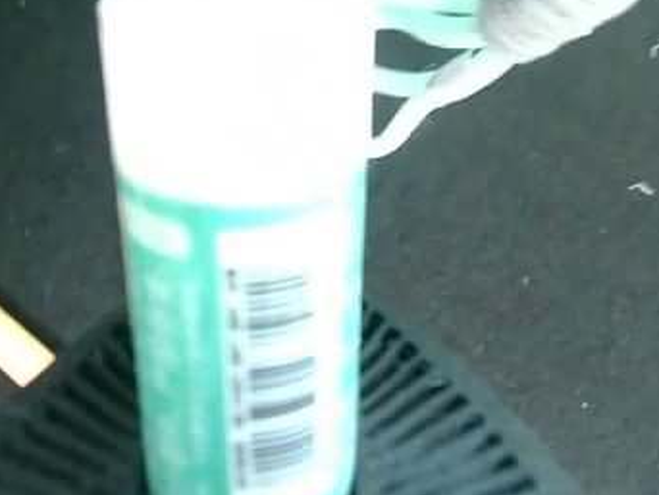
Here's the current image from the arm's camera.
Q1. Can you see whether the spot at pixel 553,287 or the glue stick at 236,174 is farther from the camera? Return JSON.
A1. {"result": "spot at pixel 553,287"}

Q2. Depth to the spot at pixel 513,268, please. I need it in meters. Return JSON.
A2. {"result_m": 0.304}

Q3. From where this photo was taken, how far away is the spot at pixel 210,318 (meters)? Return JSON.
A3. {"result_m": 0.078}

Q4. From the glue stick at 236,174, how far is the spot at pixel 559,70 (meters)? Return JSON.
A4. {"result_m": 0.267}

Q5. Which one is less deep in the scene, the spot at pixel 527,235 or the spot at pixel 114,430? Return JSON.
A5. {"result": "spot at pixel 114,430"}

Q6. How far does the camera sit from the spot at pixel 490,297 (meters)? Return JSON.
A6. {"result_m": 0.300}

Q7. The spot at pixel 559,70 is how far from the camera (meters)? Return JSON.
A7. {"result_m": 0.318}

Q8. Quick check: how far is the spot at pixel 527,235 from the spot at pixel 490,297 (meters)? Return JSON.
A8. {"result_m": 0.026}

